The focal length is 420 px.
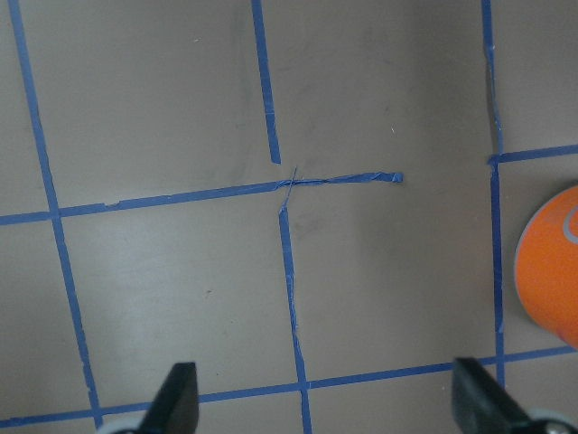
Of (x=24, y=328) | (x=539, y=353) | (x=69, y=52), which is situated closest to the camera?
(x=69, y=52)

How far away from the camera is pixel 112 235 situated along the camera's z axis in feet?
1.492

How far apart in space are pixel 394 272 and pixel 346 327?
0.085 meters

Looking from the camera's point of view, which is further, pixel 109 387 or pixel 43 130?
pixel 109 387

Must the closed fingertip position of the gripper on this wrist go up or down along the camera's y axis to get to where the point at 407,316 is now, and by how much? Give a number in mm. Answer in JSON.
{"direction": "down", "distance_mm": 58}

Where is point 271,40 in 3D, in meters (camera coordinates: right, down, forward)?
(-0.024, -0.179, 0.429)

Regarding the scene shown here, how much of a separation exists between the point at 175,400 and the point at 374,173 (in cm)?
37.2

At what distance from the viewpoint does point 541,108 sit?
452 mm

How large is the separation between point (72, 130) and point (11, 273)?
0.569ft

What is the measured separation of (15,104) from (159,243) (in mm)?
204

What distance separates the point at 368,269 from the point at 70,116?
0.358 meters

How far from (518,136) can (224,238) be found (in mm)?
342

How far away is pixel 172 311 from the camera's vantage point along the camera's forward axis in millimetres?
472

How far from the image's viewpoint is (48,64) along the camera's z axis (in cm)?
42.3

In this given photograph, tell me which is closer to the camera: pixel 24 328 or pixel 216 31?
pixel 216 31

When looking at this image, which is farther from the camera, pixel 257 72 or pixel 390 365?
pixel 390 365

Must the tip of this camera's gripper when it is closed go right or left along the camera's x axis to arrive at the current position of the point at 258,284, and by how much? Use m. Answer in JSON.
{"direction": "left", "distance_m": 0.051}

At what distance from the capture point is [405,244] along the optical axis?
18.53 inches

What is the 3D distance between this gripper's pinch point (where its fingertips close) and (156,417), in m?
0.068

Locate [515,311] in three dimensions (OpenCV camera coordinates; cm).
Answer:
(25.9, 11.4, 48.9)

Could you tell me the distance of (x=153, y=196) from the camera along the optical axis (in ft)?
1.477

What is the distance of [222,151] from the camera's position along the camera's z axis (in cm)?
44.6

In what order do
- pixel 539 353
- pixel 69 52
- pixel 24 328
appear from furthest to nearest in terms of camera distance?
pixel 539 353 > pixel 24 328 > pixel 69 52

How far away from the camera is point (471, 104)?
448 millimetres

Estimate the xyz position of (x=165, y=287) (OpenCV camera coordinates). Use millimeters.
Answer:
(-144, 82, 467)

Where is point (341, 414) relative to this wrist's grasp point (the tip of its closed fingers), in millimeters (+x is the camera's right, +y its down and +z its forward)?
(46, 181, 342)

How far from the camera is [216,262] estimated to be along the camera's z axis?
0.465 metres
